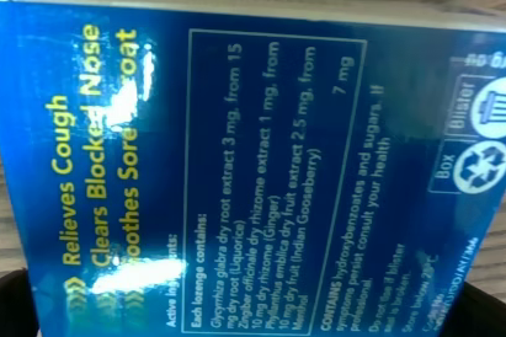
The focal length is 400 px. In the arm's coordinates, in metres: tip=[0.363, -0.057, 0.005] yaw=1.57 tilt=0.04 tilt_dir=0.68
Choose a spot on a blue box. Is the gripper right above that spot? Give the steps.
Blue box: pixel (261, 143)
Going straight down, the gripper lands at: (223, 294)
Offset right in the image ≈ 0.005 m
Offset up in the image ≈ 0.049 m
Image right, in the arm's axes = (cos(yaw), sin(yaw)) = (cos(1.57), sin(1.57)) = (0.001, 1.000)
Image up, in the arm's axes = (-sin(yaw), cos(yaw)) = (-1.000, 0.001)
Move = offset right × image right + offset up × image up = 0.005 × (0.001, 1.000) + 0.049 × (-1.000, 0.001) = (-0.049, 0.005) m
Goal = tip + move = (0.363, -0.057) + (-0.049, 0.005) = (0.314, -0.052) m
Distance to move = √((-0.049)² + 0.005²) = 0.049 m
Lined up (within 0.02 m)? 0.049 ≥ 0.02, so no
